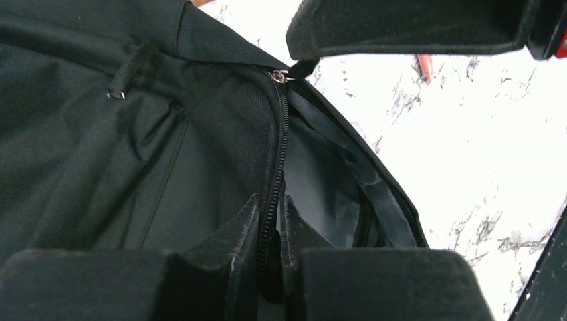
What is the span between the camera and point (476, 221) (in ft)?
0.936

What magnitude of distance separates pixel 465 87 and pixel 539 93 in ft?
0.283

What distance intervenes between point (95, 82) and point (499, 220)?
388mm

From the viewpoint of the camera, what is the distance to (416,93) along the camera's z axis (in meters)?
0.295

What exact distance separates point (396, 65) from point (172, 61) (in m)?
0.216

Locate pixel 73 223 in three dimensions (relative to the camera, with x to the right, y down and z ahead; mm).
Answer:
(-156, 43, 209)

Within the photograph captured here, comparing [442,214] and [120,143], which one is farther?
[442,214]

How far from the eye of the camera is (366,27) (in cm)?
10.7

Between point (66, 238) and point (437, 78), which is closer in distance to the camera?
point (66, 238)

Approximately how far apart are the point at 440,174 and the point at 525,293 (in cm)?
14.3

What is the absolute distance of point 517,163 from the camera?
0.297 meters

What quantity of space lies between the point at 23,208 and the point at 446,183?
0.358 metres

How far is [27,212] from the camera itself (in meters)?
0.204

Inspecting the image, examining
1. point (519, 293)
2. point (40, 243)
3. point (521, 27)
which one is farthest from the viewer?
point (519, 293)

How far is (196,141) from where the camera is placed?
0.775ft

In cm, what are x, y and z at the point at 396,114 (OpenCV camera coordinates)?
(11.1, -5.0, 29.1)

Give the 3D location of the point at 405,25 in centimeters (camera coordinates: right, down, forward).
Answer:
(4.3, -5.0, 10.3)

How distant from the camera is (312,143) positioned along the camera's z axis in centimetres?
24.3

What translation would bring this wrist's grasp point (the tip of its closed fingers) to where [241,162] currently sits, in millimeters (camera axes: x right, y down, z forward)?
(-27, -20, 67)

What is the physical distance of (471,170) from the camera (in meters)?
0.291

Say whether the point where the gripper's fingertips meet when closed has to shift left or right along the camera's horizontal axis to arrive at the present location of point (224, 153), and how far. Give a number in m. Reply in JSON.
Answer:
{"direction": "left", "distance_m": 0.041}

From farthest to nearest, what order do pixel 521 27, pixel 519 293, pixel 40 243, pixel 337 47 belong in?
pixel 519 293
pixel 40 243
pixel 337 47
pixel 521 27

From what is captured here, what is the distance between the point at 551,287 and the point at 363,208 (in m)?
0.222

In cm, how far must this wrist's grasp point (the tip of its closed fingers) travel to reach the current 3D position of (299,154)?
10.1

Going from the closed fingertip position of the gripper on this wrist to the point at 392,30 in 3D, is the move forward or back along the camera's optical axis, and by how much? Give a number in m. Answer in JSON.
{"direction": "back", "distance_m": 0.044}

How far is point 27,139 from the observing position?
0.206 metres

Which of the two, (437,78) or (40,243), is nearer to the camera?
(40,243)
